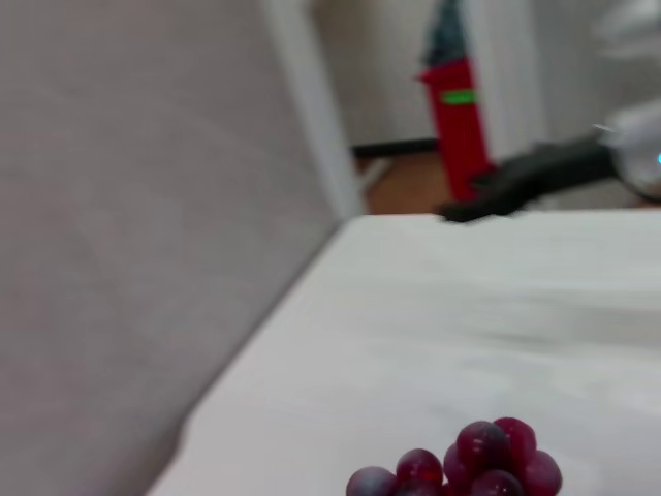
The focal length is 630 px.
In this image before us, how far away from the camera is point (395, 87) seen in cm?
256.8

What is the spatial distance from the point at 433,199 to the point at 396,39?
2.096 ft

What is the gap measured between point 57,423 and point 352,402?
283mm

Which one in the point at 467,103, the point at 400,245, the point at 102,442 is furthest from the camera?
the point at 467,103

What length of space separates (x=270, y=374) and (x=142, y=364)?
0.14 meters

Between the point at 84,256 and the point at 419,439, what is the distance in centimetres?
35.9

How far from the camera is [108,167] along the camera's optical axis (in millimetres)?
621

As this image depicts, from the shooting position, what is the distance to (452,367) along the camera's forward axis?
0.64 m

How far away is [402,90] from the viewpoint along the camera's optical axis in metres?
2.56

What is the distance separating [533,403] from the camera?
22.21 inches

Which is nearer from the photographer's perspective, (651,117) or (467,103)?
(651,117)

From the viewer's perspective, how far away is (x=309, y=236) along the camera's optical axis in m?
0.88

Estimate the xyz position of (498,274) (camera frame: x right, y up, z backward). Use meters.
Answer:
(0.201, -0.027, -0.725)

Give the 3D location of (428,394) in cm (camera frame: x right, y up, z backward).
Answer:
(10.2, -14.1, -61.8)

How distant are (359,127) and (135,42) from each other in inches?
87.96

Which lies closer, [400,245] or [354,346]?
[354,346]

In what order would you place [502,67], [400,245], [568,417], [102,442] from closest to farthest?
[568,417] < [102,442] < [400,245] < [502,67]

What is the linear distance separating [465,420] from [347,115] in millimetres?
2358

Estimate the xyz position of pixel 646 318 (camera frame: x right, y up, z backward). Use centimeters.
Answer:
(30.2, -6.4, -59.6)

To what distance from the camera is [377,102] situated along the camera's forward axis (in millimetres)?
2668

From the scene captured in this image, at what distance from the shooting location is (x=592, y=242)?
71.1 cm

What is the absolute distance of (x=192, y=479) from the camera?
25.16 inches

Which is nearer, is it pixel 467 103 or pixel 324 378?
pixel 324 378
